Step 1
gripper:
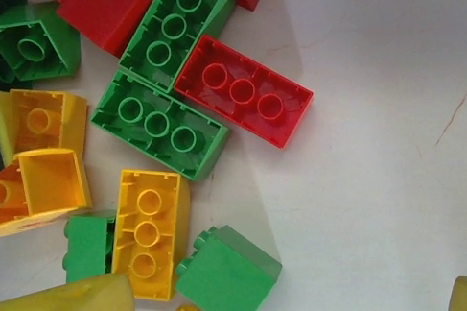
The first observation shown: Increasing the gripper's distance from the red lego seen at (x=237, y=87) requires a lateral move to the right.
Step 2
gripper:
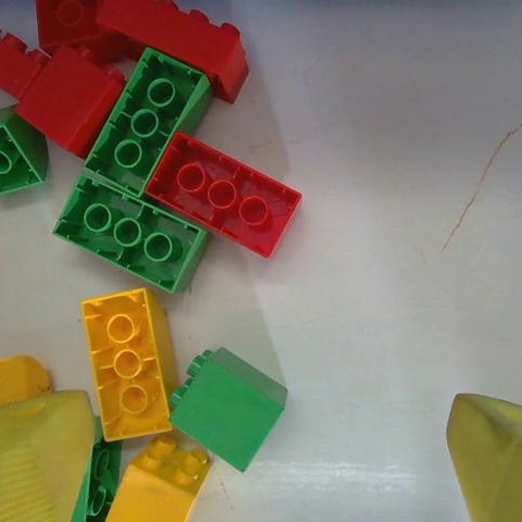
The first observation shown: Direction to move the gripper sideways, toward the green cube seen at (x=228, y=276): left.
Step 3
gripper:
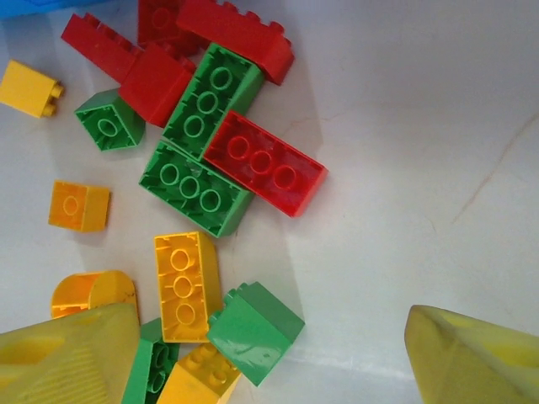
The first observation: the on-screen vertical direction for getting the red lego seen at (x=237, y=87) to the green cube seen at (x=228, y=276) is down
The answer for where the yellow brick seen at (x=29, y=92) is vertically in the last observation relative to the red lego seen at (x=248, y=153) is up.
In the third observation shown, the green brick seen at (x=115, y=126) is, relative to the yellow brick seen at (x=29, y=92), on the right.
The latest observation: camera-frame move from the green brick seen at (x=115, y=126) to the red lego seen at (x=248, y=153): 0.09 m to the right, 0.02 m down and 0.03 m back
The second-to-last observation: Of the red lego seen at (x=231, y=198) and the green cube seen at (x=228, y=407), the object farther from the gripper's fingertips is the red lego.
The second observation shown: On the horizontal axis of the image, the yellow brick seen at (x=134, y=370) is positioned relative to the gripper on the left.
